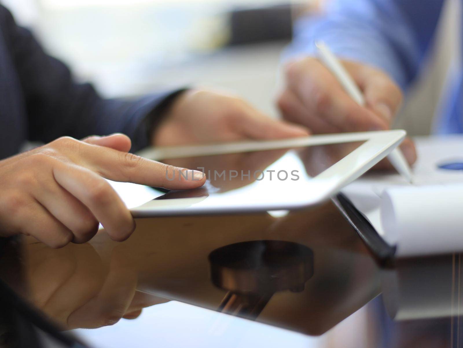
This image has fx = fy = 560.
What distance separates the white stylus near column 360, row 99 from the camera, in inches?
20.1in
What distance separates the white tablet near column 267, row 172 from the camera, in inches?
14.1in
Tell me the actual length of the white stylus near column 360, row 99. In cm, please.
15.2cm
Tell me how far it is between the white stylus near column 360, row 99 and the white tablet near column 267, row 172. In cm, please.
19.3cm
